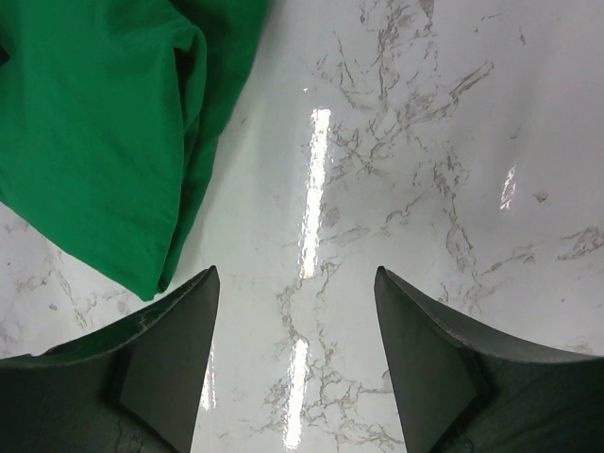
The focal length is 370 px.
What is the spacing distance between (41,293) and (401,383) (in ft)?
1.127

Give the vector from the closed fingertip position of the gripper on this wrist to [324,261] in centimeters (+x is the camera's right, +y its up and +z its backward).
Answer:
(1.5, 0.2, -5.7)

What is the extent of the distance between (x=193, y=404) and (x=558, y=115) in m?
0.170

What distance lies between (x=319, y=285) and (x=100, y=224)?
140mm

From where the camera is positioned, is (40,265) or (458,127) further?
(40,265)

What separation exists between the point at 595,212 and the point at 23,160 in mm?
300

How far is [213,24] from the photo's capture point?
0.166 meters

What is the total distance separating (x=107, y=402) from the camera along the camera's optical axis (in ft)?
0.211

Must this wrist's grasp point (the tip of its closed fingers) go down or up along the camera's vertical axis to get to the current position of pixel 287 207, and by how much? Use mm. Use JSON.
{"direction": "up", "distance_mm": 32}

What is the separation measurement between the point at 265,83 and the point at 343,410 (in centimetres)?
20.1

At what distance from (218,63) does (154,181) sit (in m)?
0.069

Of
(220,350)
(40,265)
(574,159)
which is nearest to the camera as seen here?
(574,159)

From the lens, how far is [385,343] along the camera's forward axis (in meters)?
0.134

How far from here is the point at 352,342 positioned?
215mm

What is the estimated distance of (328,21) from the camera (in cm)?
16.5

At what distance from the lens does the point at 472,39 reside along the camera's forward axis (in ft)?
0.482

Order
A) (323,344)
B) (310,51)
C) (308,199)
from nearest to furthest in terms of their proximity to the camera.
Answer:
(310,51)
(308,199)
(323,344)

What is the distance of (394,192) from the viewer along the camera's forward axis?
0.178m

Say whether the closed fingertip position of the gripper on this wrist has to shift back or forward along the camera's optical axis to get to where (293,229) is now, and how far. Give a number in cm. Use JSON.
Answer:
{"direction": "forward", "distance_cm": 5.8}

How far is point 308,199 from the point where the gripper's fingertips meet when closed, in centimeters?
6.0

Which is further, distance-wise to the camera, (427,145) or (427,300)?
(427,145)

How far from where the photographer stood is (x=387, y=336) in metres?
0.132

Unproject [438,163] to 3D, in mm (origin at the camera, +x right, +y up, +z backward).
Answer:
(62, 29, -166)

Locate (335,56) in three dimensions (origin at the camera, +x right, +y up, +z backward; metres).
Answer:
(0.016, 0.079, -0.169)

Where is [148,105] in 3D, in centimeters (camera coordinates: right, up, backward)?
(-7.0, 5.7, -17.0)

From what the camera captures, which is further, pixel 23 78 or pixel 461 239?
pixel 23 78

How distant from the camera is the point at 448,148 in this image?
163 millimetres
